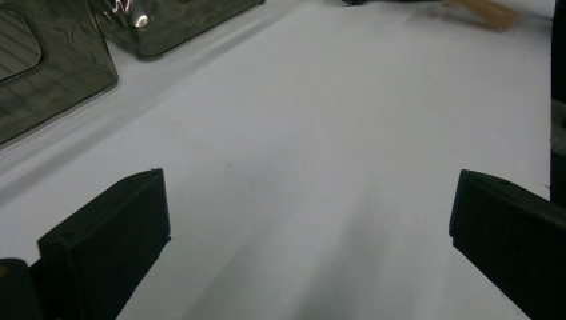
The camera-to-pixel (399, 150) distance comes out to 18.3 centimeters.
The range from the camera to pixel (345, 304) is 12.3 centimeters.
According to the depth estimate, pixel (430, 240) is 14.6 centimeters from the camera.
